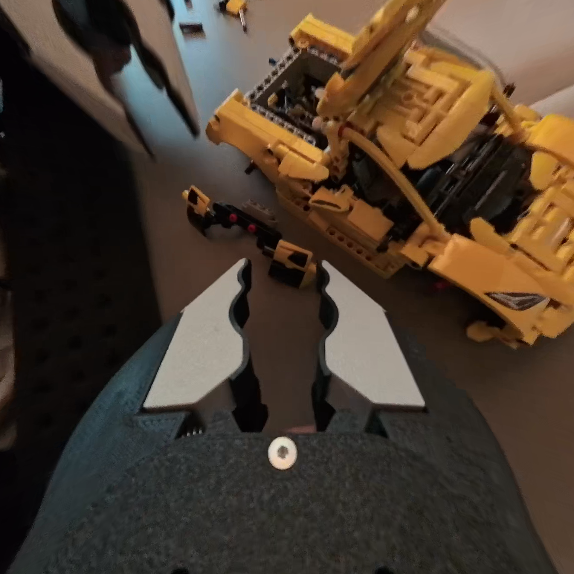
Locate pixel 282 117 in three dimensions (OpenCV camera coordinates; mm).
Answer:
(-3, -127, 180)

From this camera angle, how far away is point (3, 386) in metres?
0.175

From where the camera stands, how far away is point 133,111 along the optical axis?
0.233 metres

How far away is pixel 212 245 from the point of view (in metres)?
0.192

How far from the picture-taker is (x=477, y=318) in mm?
156

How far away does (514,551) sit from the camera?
0.134 feet

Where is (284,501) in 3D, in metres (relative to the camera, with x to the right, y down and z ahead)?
(-0.001, 0.038, 0.043)

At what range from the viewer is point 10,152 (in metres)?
0.207

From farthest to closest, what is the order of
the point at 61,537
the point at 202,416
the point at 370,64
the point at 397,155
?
the point at 397,155 > the point at 370,64 > the point at 202,416 > the point at 61,537

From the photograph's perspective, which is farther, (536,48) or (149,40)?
(536,48)

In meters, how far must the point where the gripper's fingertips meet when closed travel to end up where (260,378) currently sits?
0.081

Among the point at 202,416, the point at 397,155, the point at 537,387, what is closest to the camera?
the point at 202,416

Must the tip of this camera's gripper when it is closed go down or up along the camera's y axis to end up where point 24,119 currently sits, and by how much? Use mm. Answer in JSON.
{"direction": "up", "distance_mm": 134}

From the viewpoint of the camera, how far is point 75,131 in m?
0.207

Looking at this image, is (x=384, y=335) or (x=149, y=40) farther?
(x=149, y=40)

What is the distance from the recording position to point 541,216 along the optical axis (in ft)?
0.423

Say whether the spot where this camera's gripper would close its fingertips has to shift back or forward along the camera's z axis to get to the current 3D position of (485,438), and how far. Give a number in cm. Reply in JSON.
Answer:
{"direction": "back", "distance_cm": 9.7}

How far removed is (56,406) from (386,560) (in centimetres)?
20.1

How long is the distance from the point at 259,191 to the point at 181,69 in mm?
87

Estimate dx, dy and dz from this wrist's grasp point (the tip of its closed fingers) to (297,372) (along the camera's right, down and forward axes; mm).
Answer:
(8, 74, 12)

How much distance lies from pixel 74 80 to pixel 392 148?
6.74 inches

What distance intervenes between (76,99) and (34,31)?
0.028 metres

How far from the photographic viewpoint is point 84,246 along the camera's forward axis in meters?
0.180

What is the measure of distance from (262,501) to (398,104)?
0.552 feet

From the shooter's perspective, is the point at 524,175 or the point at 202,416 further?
the point at 524,175

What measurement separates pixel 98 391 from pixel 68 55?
0.621ft

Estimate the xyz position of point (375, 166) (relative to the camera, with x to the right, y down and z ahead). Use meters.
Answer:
(0.054, -0.074, 0.148)
